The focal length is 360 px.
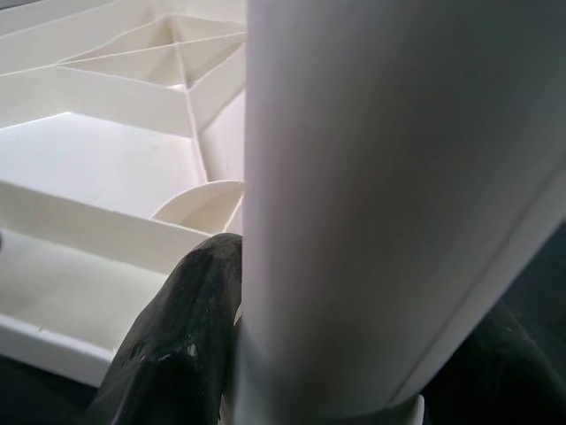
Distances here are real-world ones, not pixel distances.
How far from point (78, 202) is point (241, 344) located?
0.141 meters

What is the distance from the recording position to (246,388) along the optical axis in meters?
0.064

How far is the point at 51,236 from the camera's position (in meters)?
0.160

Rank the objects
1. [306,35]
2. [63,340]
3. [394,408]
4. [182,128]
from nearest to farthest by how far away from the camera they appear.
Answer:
[306,35] → [394,408] → [63,340] → [182,128]

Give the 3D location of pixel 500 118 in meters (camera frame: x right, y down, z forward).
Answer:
(0.026, -0.011, 0.042)

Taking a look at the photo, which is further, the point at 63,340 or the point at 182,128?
the point at 182,128

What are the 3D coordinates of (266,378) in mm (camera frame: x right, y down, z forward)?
(-3, 29, 60)

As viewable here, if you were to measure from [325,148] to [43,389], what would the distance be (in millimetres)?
123

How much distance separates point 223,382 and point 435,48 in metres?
0.063

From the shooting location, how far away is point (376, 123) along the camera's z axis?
0.141 feet

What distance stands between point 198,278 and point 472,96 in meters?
0.052

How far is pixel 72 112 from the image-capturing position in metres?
0.236

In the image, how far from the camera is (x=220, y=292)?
6.4cm

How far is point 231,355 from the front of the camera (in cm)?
6.6

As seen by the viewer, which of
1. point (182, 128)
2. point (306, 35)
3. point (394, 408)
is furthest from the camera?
point (182, 128)

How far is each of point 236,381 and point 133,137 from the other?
0.191m

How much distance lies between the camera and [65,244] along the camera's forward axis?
0.162 metres

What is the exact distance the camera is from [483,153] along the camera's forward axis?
0.145 feet

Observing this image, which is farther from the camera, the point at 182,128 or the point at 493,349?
the point at 182,128

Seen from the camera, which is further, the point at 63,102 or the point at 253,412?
the point at 63,102

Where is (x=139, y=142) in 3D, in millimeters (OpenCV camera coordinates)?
(-89, -40, 217)

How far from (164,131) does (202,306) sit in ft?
0.658

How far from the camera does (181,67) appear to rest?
283 millimetres
